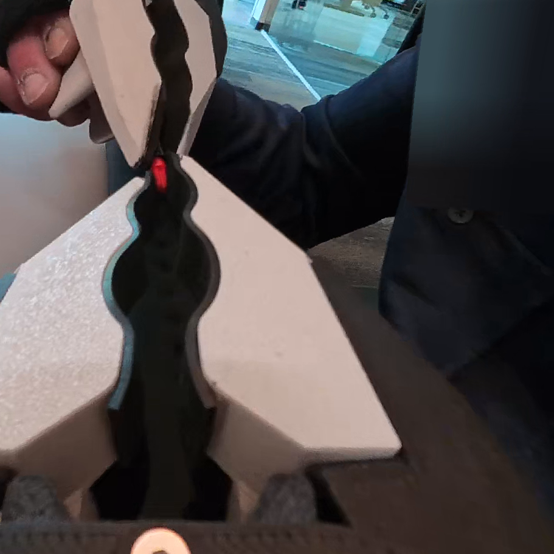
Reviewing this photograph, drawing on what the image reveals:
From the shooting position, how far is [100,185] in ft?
1.26

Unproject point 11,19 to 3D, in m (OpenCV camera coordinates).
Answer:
(-0.100, -0.098, 0.159)

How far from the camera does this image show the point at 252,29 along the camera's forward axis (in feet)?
14.09

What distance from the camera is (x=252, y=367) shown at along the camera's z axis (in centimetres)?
7.8

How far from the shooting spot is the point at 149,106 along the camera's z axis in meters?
0.14

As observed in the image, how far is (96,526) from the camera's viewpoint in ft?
0.17

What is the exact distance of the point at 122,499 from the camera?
212 mm

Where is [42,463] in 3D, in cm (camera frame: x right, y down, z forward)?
(-3.1, 2.4, 6.1)

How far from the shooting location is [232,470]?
0.08 m

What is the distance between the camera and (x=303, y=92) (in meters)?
3.32

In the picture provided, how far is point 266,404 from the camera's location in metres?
0.07

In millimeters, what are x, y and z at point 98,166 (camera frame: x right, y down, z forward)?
(-159, -98, 402)
